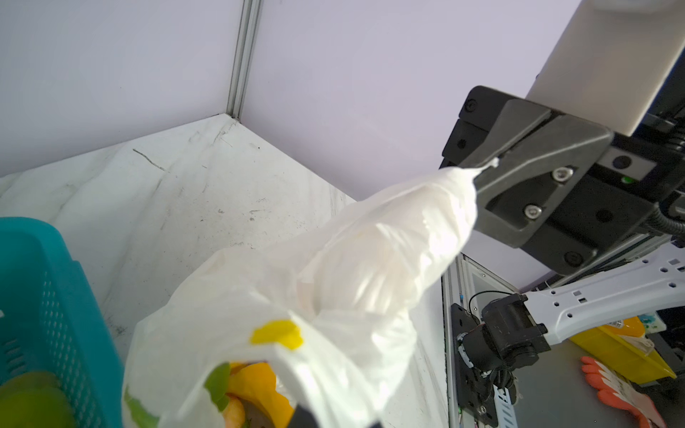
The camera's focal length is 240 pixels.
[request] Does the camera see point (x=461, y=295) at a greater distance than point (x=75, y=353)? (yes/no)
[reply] yes
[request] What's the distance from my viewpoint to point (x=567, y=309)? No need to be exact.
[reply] Somewhere near 35 cm.
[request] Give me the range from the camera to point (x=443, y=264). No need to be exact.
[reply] It's roughly 7 cm from the lens.
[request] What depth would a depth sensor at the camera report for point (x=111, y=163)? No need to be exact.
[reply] 41 cm or so.
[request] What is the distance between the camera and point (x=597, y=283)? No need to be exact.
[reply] Close to 35 cm.
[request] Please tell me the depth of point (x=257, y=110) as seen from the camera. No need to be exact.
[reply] Roughly 71 cm from the viewpoint.
